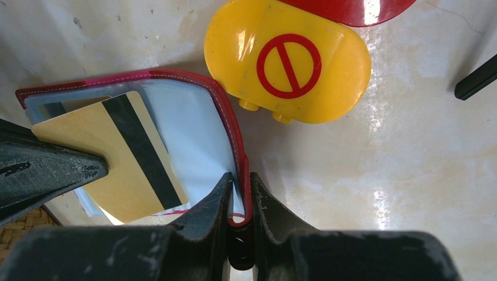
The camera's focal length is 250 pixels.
(1) Jaw opening for the red sign at (x=276, y=42)?
Solution: roughly 2.4 centimeters
(2) Depth comparison between the red sign at (x=276, y=42) and the brown woven tray at (x=37, y=219): which is farther?
Solution: the brown woven tray
